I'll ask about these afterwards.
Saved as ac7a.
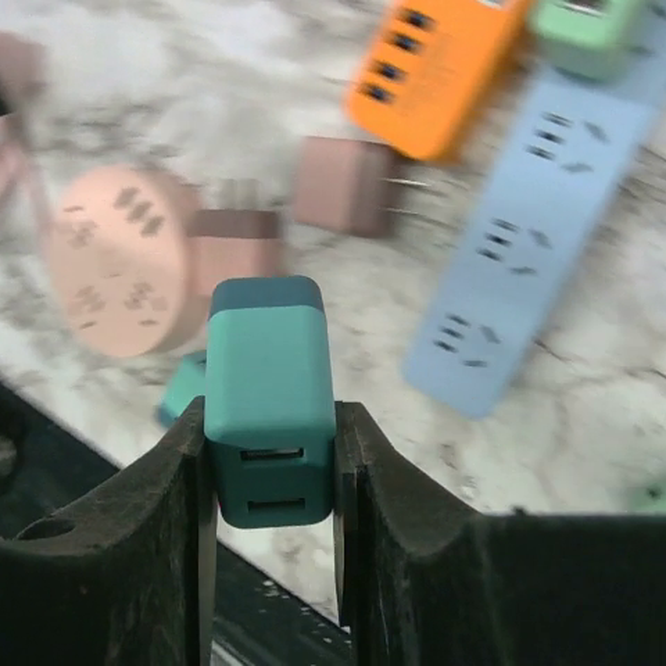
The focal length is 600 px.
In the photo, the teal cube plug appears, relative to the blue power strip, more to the left.
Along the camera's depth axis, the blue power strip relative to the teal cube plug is farther.
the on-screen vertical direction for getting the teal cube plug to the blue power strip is up
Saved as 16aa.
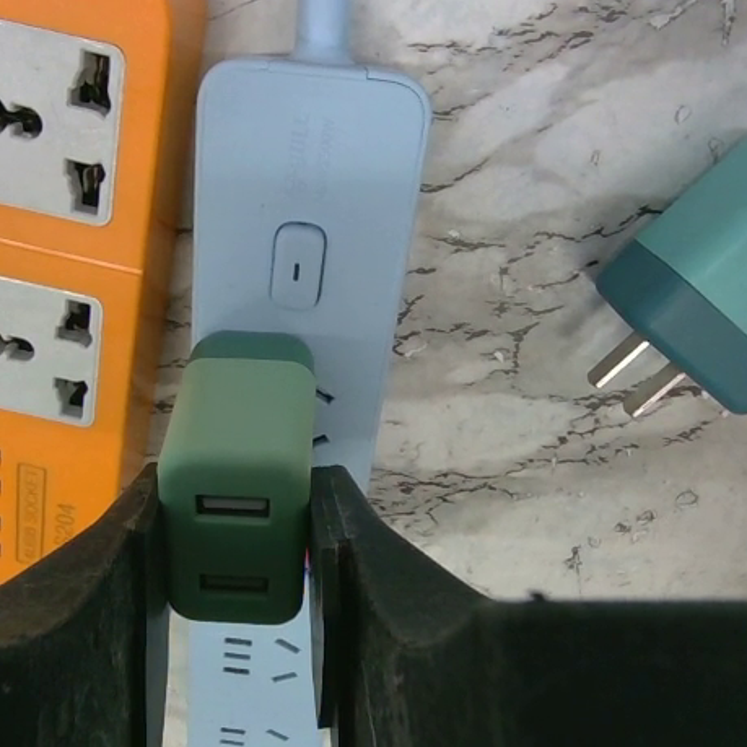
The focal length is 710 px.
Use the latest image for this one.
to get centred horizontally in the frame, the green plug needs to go right.
